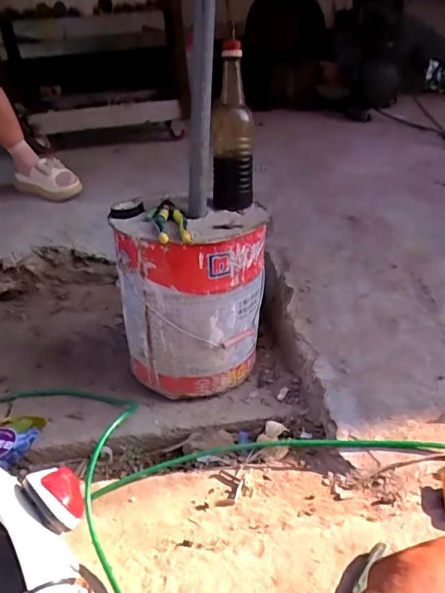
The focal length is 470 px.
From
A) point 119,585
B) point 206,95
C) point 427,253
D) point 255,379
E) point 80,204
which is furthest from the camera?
point 80,204

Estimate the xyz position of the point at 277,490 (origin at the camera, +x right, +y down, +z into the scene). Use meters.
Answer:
(0.089, 0.311, 0.758)

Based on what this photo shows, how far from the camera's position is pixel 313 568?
62.8 centimetres

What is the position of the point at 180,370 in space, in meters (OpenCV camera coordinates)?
(-0.078, 0.136, 0.875)

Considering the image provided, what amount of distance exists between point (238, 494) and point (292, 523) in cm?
9.6

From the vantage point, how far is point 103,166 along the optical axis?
1.58 m

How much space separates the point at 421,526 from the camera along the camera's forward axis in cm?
66.3

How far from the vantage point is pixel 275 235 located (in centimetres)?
121.0

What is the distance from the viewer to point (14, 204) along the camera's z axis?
132.7cm

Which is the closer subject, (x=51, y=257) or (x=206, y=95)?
(x=206, y=95)

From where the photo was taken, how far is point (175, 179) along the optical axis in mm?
1441

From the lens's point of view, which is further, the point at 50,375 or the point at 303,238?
the point at 303,238

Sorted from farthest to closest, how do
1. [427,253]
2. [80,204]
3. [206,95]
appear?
[80,204] → [427,253] → [206,95]

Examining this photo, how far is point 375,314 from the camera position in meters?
0.98

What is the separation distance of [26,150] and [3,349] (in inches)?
22.57

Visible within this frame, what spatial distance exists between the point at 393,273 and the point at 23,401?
0.84 meters

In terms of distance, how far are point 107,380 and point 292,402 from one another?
1.280 ft

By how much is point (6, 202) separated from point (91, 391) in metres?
0.67

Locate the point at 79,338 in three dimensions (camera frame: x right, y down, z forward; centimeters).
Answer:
(-34.9, 10.1, 115.0)

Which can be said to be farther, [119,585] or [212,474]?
[212,474]

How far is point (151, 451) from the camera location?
0.87m

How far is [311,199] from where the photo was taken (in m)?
1.39

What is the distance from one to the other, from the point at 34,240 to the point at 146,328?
60.6cm
